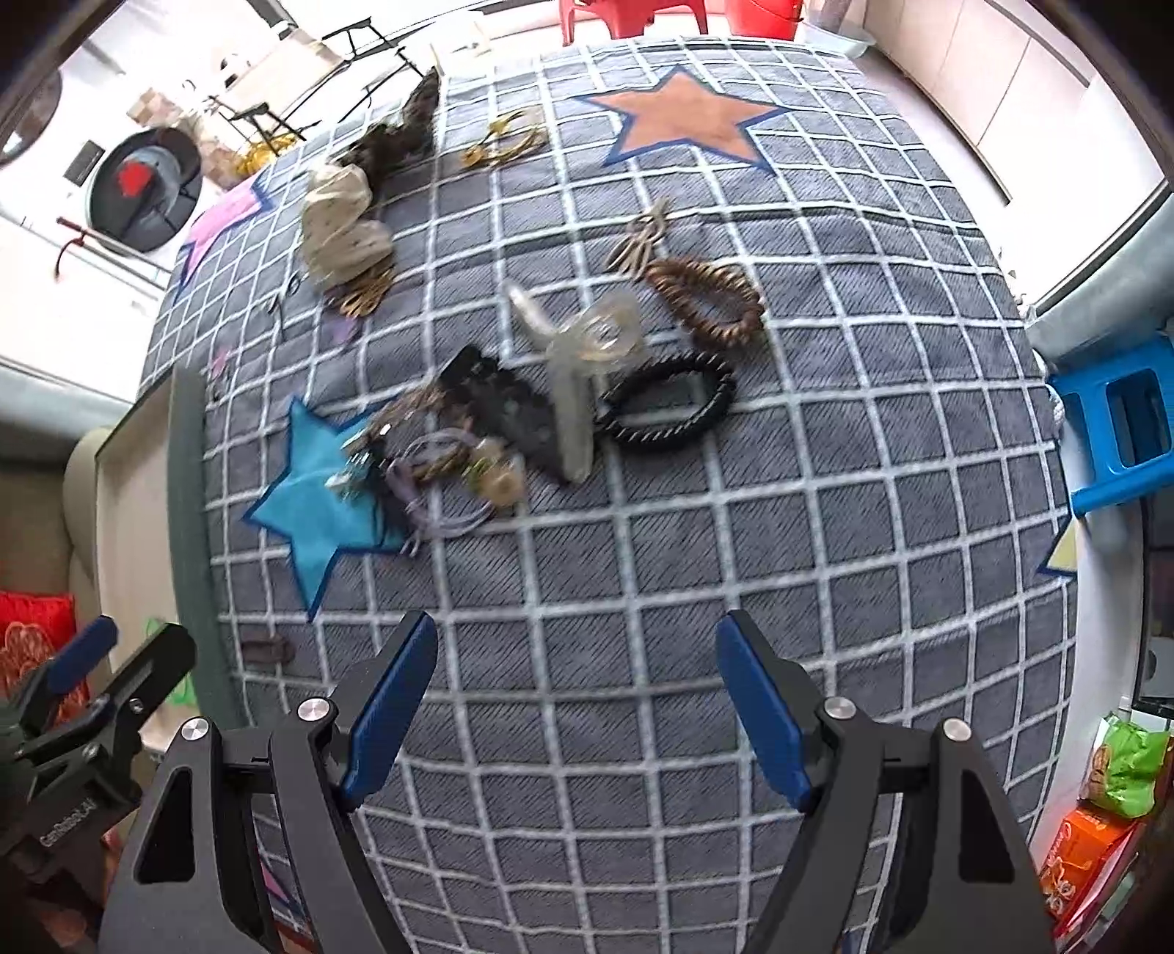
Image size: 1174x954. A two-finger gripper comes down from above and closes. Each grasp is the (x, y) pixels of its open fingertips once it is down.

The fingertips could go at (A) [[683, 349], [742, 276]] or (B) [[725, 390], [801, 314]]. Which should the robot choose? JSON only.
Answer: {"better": "A", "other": "slips"}

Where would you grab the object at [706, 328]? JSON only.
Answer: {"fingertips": [[663, 341], [739, 269]]}

